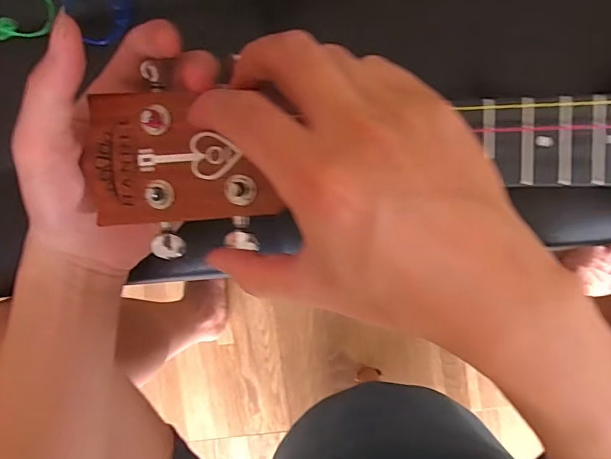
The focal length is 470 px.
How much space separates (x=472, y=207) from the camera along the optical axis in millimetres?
169

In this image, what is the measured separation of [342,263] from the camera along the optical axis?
0.544 ft

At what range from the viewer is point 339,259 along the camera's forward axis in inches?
6.50

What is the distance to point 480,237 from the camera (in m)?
0.167

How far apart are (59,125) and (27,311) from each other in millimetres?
114

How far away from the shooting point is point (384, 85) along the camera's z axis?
17.8 cm

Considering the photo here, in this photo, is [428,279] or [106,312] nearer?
[428,279]

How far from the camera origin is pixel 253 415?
827 mm

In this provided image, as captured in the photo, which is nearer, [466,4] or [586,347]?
[586,347]

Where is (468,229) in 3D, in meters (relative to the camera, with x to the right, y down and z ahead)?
(0.057, 0.000, 0.166)

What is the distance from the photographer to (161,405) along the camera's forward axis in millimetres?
848

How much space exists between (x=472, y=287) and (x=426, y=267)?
1.9cm

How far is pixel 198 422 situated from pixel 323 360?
10.11 inches

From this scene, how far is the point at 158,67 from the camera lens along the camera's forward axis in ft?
0.771

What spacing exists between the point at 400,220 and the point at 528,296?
0.185ft

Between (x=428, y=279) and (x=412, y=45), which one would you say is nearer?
(x=428, y=279)

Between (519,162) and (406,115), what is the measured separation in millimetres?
154

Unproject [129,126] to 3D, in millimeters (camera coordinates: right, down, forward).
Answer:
(-83, -48, 221)

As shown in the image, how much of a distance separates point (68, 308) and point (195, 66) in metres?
0.152

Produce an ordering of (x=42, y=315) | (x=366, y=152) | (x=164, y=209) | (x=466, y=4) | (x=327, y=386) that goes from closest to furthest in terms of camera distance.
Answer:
(x=366, y=152), (x=164, y=209), (x=42, y=315), (x=466, y=4), (x=327, y=386)

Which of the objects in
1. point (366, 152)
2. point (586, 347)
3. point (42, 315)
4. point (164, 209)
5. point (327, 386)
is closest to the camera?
point (366, 152)

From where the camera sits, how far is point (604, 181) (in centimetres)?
27.4

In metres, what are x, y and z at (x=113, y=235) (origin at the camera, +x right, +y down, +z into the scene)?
(-0.106, 0.004, 0.257)
